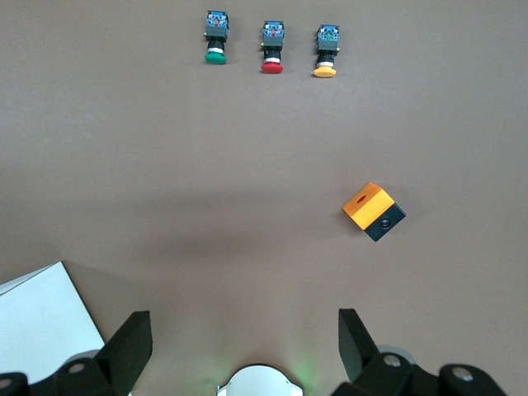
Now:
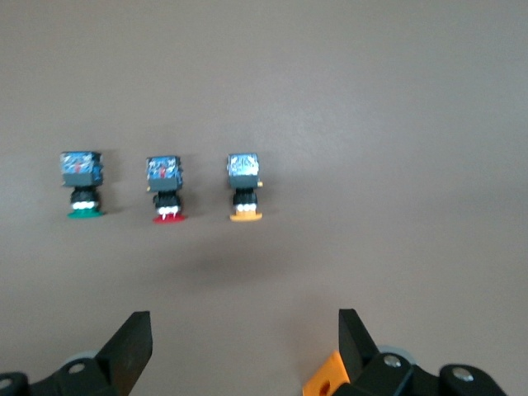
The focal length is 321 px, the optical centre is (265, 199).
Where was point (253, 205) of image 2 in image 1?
[331, 63]
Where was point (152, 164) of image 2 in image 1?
[267, 26]
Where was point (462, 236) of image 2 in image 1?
[473, 110]
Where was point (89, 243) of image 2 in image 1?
[212, 83]
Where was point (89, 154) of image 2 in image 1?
[225, 15]
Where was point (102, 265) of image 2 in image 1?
[219, 100]
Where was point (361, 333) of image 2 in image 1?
on the gripper
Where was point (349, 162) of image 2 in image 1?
[401, 44]
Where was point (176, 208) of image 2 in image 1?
[279, 60]
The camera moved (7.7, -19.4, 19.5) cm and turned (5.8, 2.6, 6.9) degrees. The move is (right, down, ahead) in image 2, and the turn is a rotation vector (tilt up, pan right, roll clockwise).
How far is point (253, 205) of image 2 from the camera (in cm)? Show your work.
Same point in image 1: (331, 63)
Lens distortion: small
With the camera's turn undone = (331, 63) rotated by (-5.8, -2.6, -6.9) degrees = (300, 95)
Parallax in y = 95 - 205 = -110 px
Pixels from centre = 95 - 199 = -104 px
Depth = (focal length · move down - pixels from centre · move ahead) / parallax = (321 · (-19.4) - (-104) · 19.5) / (-110) = (-6227.4 - (-2028)) / (-110) = -4199.4 / (-110) = 38.2 cm
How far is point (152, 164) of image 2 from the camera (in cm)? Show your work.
Same point in image 1: (267, 26)
Lens distortion: small
With the camera's turn undone = (267, 26) rotated by (-5.8, -2.6, -6.9) degrees = (235, 67)
Parallax in y = 67 - 164 = -97 px
Pixels from centre = 67 - 199 = -132 px
Depth = (focal length · move down - pixels from centre · move ahead) / parallax = (321 · (-19.4) - (-132) · 19.5) / (-97) = (-6227.4 - (-2574)) / (-97) = -3653.4 / (-97) = 37.7 cm
